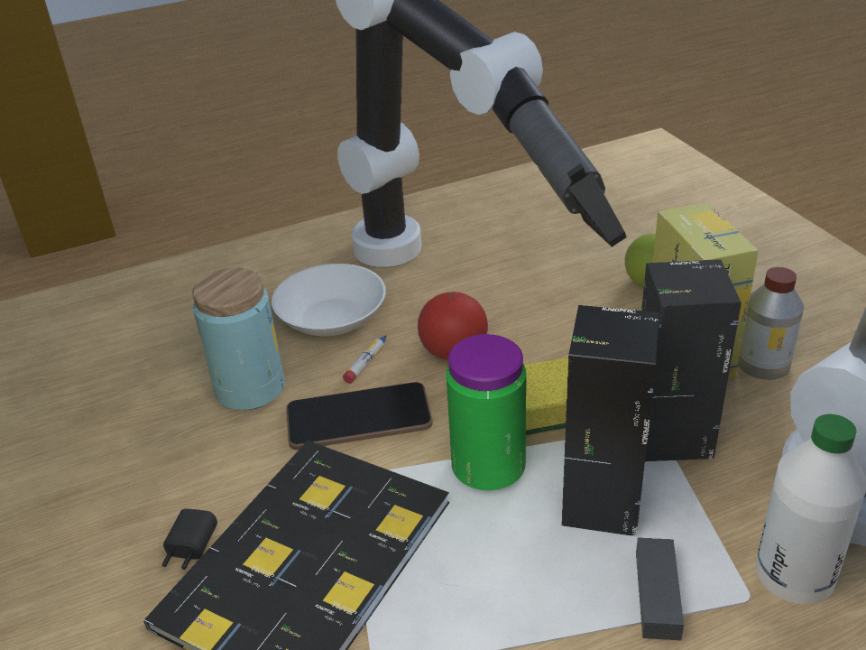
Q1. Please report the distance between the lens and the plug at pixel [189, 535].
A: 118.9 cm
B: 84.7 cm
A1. B

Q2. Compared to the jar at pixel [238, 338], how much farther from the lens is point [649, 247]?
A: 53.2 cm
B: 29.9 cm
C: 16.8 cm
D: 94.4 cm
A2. C

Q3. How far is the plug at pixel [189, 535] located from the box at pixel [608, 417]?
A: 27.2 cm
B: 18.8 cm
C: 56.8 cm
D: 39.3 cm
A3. D

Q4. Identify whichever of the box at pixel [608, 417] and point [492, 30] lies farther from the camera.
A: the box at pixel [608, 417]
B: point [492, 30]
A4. B

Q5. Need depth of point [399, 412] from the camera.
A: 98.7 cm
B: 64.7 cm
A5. A

